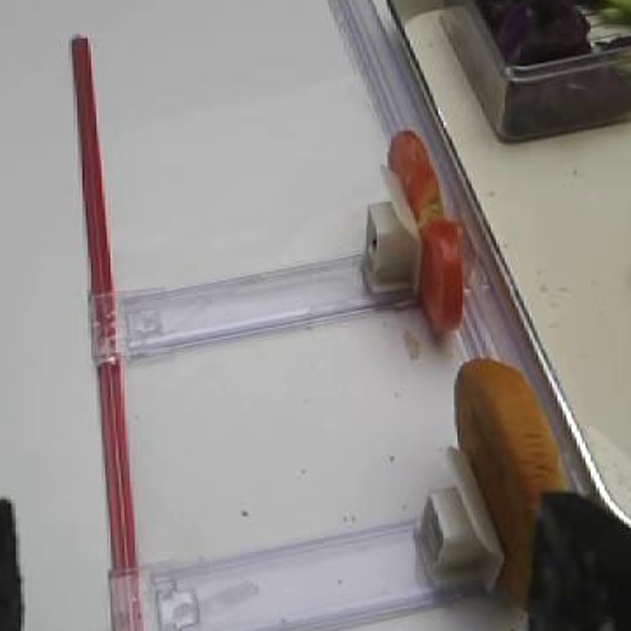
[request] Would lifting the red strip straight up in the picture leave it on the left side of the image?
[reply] yes
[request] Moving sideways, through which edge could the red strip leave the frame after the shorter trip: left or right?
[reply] left
